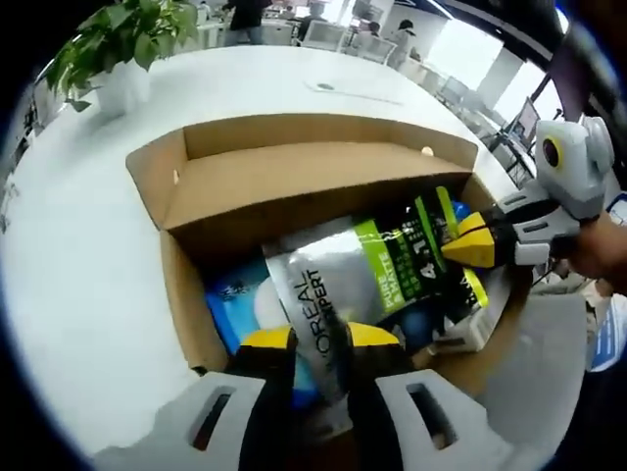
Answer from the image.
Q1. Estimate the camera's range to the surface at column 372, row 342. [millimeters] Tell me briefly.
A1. The z-distance from the camera to the surface at column 372, row 342 is 83 millimeters.

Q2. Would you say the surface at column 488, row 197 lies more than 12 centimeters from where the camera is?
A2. yes

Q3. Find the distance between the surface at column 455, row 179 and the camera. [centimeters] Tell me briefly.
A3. The surface at column 455, row 179 has a depth from the camera of 18.5 centimeters.

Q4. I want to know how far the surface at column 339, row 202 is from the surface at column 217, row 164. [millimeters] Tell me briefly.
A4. The surface at column 339, row 202 and the surface at column 217, row 164 are 117 millimeters apart.

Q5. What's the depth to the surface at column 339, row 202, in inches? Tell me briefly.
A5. The distance from the camera to the surface at column 339, row 202 is 5.0 inches.

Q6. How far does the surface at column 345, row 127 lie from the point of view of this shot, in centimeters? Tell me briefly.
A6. The camera sees the surface at column 345, row 127 at a depth of 25.5 centimeters.

